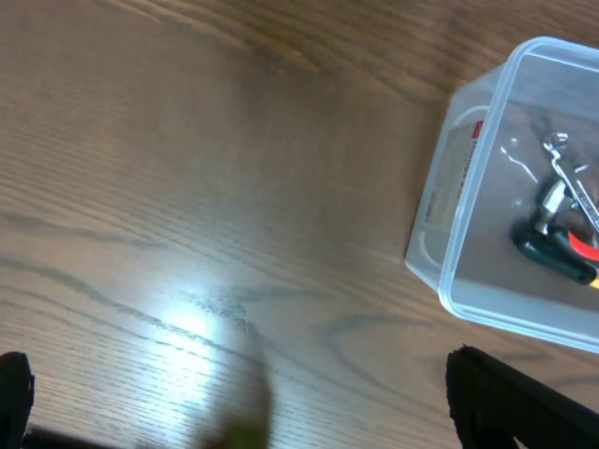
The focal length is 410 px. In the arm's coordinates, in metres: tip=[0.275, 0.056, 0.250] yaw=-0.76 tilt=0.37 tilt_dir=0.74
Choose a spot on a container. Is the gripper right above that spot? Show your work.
Container: pixel (569, 87)
Spot straight below the gripper: (243, 237)
Offset right in the picture ≈ 0.239 m
Offset up in the picture ≈ 0.120 m
Picture right, in the arm's axes = (cos(yaw), sin(yaw)) = (cos(-0.76), sin(-0.76)) = (0.725, -0.689)
Picture up, in the arm's axes = (-sin(yaw), cos(yaw)) = (0.689, 0.725)
Move = offset right · picture right + offset up · picture up = 0.239 · (0.725, -0.689) + 0.120 · (0.689, 0.725) = (0.256, -0.078) m
Target = tip + move = (0.275, 0.056) + (0.256, -0.078) = (0.531, -0.022) m
Length of the move = √(0.256² + (-0.078)²) = 0.268 m
Lined up (within 0.02 m)? 0.268 ≥ 0.02, so no
